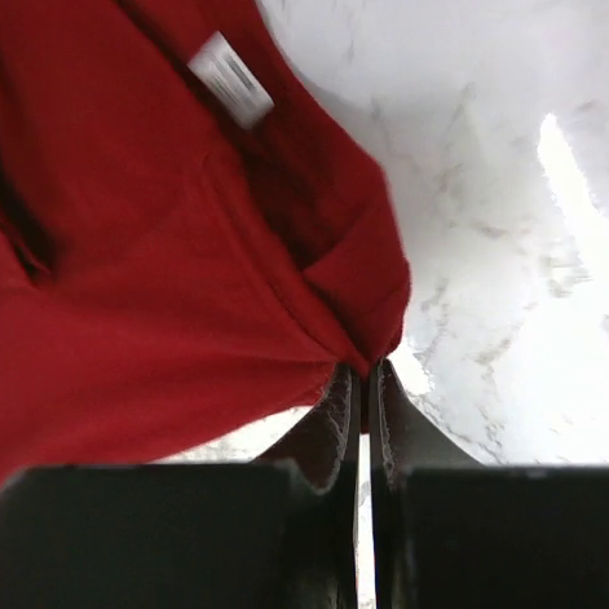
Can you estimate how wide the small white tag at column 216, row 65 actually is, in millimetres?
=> around 15 millimetres
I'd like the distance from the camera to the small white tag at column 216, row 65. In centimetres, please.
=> around 17.0 centimetres
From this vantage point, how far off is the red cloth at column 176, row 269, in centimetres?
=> around 19.5 centimetres
